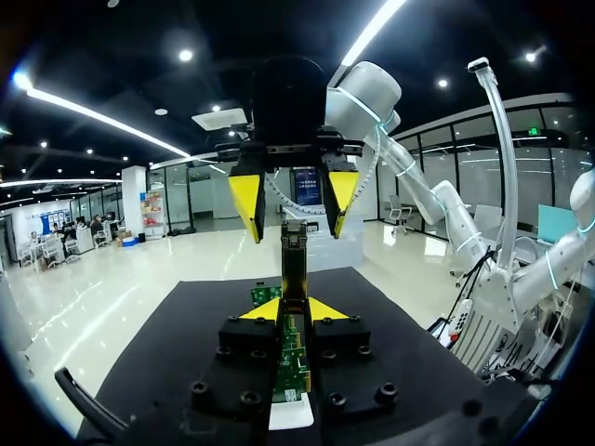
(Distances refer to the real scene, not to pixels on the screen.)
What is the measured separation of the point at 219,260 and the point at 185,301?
2.776 meters

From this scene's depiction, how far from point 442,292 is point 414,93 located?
306.3 centimetres

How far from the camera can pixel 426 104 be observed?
2.539m

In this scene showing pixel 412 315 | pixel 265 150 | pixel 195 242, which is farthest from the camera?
pixel 195 242

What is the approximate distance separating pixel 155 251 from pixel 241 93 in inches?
149.54

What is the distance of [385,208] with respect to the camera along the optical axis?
544.5 cm

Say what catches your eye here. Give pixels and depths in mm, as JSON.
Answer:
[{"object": "optical module", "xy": [295, 265], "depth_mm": 115}]

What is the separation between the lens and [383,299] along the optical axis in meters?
0.496

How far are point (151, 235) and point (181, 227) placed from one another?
1.057m

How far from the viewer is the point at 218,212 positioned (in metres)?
5.332

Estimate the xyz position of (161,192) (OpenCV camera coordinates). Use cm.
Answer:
(-423.9, -102.5, 485.7)

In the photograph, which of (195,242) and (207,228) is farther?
(207,228)

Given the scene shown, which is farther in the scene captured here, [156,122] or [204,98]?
[156,122]

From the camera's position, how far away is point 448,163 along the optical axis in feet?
9.670

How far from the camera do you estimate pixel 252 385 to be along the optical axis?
0.050m

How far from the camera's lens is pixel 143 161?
4.457 meters

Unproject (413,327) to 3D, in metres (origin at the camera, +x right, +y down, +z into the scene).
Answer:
(0.261, 0.233, 0.350)

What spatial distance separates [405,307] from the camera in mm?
1595
